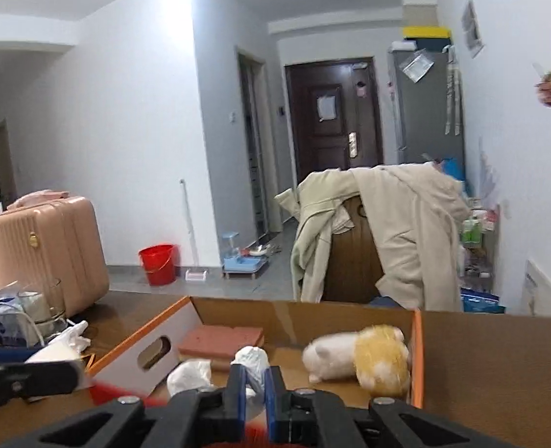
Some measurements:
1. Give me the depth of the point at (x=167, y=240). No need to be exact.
313cm
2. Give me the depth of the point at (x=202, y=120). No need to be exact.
278cm
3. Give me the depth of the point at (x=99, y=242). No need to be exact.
69cm
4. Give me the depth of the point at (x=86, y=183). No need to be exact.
328cm
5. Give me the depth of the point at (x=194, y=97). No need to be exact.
273cm
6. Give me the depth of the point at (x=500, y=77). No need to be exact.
140cm
